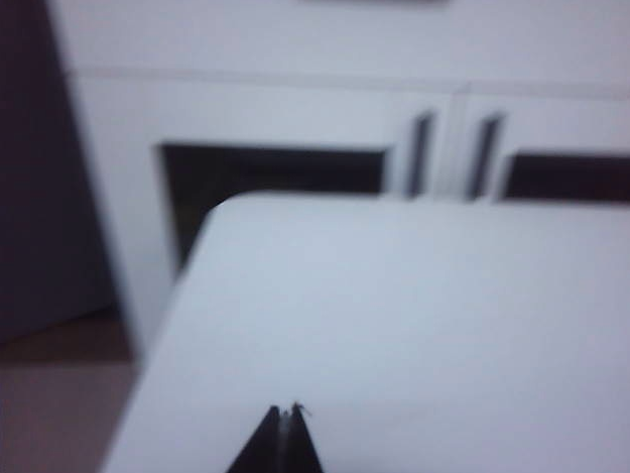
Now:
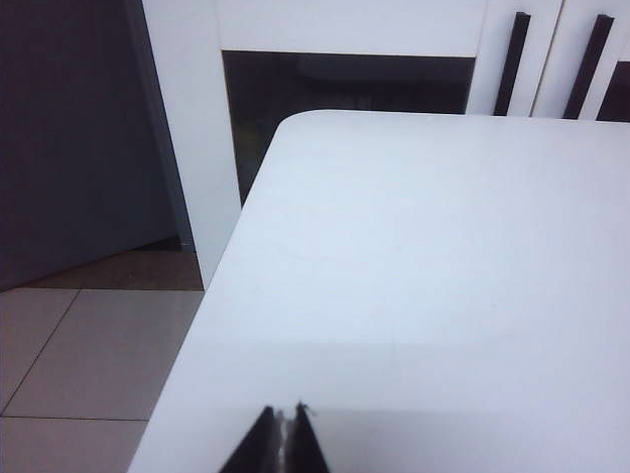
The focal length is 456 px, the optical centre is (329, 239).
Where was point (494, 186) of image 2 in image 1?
[401, 267]
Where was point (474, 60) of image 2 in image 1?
[382, 153]
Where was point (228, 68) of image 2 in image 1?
[164, 158]
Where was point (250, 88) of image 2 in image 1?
[186, 175]
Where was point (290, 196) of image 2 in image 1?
[220, 282]
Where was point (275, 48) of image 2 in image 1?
[209, 142]
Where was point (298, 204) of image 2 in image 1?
[227, 289]
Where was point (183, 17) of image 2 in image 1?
[122, 115]
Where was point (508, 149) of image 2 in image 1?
[415, 232]
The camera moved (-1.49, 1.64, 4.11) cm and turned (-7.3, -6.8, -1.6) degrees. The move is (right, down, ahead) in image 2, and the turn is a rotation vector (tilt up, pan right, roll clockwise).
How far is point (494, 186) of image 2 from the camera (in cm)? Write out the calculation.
In image 1: (401, 267)
Lens distortion: small
Without the rotation = (401, 267) rotated by (7.3, 6.8, 1.6) degrees = (458, 212)
Shift in x = 458 - 494 = -36 px
Pixels from centre = 458 - 329 = 129 px
Depth = (focal length * move right - pixels from centre * move ahead) / shift = (456 * (-1.49) - 129 * 4.11) / (-36) = (-679.44 - 530.19) / (-36) = -1209.63 / (-36) = 33.6 cm
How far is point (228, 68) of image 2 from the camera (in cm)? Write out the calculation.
In image 1: (164, 158)
Lens distortion: small
Without the rotation = (164, 158) rotated by (7.3, 6.8, 1.6) degrees = (222, 96)
Shift in y = 96 - 68 = 28 px
Pixels from centre = 96 - 239 = -143 px
Depth = (focal length * move down - pixels from centre * move ahead) / shift = (456 * 1.64 - (-143) * 4.11) / 28 = (747.84 - (-587.73)) / 28 = 1335.57 / 28 = 47.7 cm
